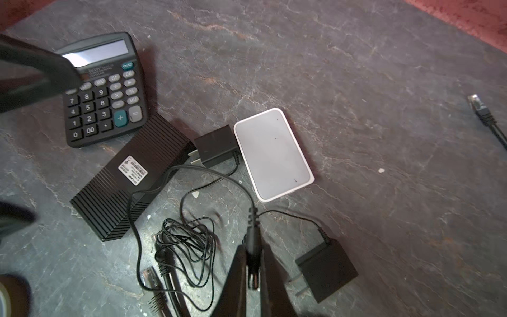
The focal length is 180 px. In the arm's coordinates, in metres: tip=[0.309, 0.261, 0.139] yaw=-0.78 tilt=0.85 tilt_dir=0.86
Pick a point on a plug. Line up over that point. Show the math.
Plug: at (254, 269)
Where the gripper would land: (248, 255)
Offset right in the image: about 0.004 m
Offset up in the image: about -0.004 m
Image right, in the arm's axes = (cos(yaw), sin(yaw)) = (cos(-0.78), sin(-0.78)) = (0.711, -0.703)
Image up, in the arm's axes = (-sin(yaw), cos(yaw)) = (0.703, 0.711)
Move = offset right * image right + offset up * image up = 0.004 * (0.711, -0.703) + (-0.004) * (0.703, 0.711) = (0.000, -0.006) m
Target = tip + move = (0.309, 0.261) + (0.000, -0.006) = (0.309, 0.255) m
Distance to move = sqrt(0.000^2 + (-0.006)^2) = 0.006 m
Lined up to begin with (within 0.02 m)? 0.006 < 0.02, so yes
